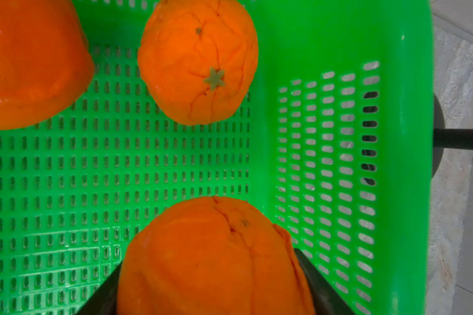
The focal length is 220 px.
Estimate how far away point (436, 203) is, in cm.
26.7
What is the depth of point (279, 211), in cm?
17.5
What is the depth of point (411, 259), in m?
0.11
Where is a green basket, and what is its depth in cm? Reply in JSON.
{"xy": [28, 205], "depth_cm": 14.0}
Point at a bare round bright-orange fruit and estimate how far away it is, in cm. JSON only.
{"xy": [198, 47], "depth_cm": 10.0}
